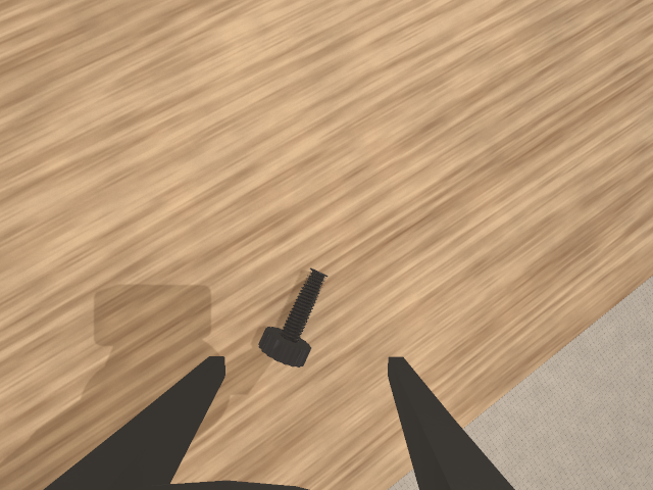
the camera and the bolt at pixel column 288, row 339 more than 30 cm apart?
No
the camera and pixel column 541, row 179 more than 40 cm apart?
No
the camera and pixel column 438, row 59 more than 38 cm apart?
No
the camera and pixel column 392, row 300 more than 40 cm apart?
No
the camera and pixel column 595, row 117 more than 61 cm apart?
No
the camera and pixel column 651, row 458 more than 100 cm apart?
Yes
